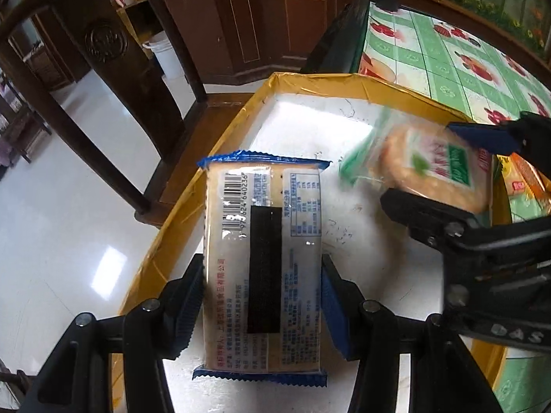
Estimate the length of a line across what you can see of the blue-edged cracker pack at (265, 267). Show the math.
True size ≈ 5.2 cm
Endpoints: (205, 266), (320, 269)
Size in the image = √((320 - 205)² + (269 - 266)²) = 115 px
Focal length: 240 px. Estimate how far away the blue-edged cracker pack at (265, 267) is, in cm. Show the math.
Distance from the camera = focal length × true size / size in the image = 240 × 5.2 / 115 = 10.9 cm
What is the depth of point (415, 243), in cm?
12.8
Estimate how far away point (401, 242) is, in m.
0.13
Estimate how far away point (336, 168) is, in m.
0.16
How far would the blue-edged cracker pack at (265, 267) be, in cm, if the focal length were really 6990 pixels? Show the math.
Distance from the camera = focal length × true size / size in the image = 6990 × 5.2 / 115 = 316.1 cm
